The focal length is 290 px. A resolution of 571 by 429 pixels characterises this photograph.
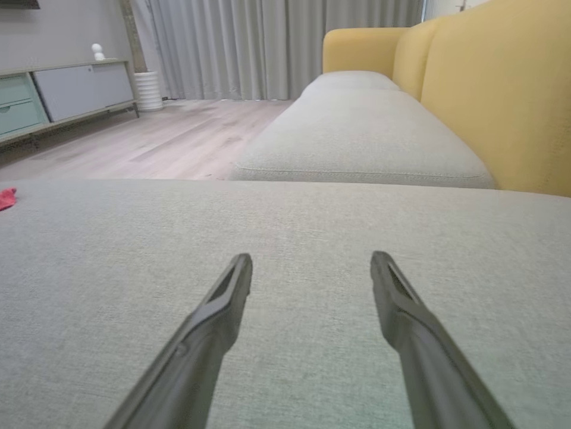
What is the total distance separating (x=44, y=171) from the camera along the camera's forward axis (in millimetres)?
1747

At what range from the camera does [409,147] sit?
615 millimetres

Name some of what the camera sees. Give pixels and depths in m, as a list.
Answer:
- little white ornament [96,51]: 2.717 m
- white ribbed pot [148,91]: 3.156 m
- low sideboard [15,101]: 1.906 m

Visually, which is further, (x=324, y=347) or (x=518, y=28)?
(x=518, y=28)

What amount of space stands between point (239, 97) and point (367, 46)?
178.8 centimetres

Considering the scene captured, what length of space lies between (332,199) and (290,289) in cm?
17.3

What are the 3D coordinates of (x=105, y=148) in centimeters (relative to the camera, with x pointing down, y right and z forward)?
(-45.0, -122.7, 211.4)

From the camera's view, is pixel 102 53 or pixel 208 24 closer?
pixel 102 53

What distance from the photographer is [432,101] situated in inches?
46.50

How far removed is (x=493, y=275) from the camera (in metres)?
0.226

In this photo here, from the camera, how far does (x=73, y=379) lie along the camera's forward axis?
0.175 meters

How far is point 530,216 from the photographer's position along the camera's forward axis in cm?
31.5

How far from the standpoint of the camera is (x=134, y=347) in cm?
19.0

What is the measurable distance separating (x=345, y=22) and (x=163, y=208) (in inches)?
140.86

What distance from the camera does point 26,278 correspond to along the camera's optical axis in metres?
0.258

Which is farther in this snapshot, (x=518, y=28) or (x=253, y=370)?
(x=518, y=28)

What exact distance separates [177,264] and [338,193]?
220 millimetres

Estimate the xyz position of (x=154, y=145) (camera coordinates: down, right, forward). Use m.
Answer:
(-0.462, -0.881, 2.088)
